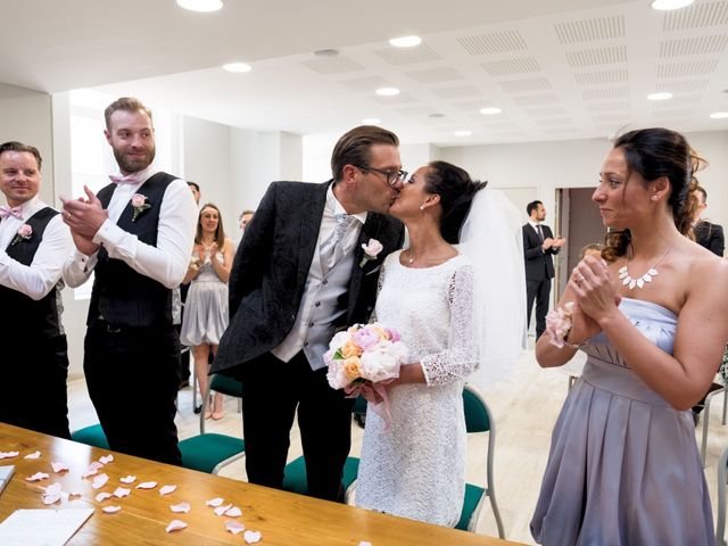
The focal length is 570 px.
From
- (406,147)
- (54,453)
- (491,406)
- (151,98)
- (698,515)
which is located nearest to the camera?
(698,515)

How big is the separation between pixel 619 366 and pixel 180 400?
180 inches

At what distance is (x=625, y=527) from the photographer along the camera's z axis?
4.58ft

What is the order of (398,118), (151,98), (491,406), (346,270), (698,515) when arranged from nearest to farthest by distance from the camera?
(698,515) < (346,270) < (491,406) < (151,98) < (398,118)

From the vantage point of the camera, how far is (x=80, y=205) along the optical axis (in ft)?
6.12

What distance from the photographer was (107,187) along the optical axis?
7.38ft

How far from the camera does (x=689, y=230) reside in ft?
5.05

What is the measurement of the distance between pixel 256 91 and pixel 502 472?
4.59m

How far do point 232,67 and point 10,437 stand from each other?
4261mm

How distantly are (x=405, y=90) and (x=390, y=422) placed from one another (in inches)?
200

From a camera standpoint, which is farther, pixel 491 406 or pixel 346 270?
pixel 491 406

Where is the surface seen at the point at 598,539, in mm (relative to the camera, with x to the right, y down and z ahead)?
(582, 661, 1400)

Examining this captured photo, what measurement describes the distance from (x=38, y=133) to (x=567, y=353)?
17.7 feet

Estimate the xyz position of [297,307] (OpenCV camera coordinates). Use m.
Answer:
(-0.22, 0.12, 1.90)

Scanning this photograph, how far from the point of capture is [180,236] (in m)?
2.08

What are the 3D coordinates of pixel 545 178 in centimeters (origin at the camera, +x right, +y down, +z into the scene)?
(333, -174, 1038)

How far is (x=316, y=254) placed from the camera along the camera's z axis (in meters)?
1.94

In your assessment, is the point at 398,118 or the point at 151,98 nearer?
the point at 151,98

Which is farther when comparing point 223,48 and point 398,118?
point 398,118

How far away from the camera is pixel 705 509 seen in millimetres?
1378

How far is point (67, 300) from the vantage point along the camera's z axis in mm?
5887

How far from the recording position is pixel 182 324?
472 cm

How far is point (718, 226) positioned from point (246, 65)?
4.98 meters
